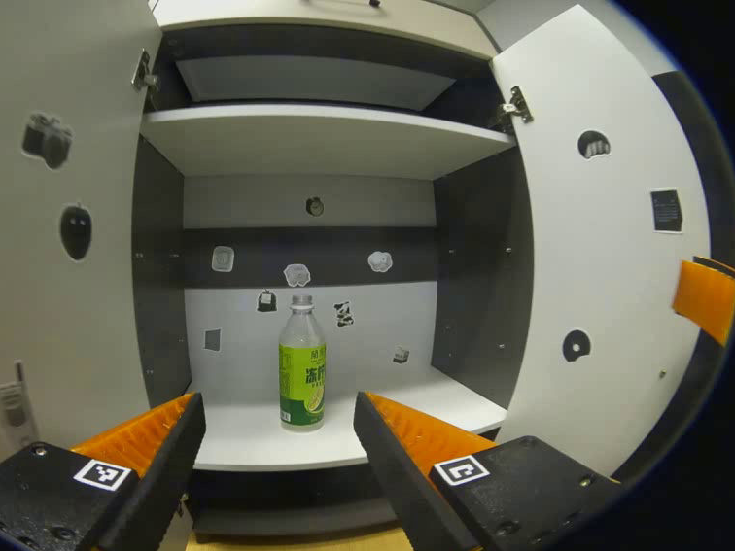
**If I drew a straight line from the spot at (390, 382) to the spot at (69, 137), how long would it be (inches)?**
23.9

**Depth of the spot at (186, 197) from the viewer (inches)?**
17.6

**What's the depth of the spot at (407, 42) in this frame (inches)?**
12.8

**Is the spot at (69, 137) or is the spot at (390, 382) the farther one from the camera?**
spot at (390, 382)

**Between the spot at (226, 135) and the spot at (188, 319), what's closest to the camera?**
spot at (226, 135)

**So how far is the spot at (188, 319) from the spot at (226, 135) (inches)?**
13.7

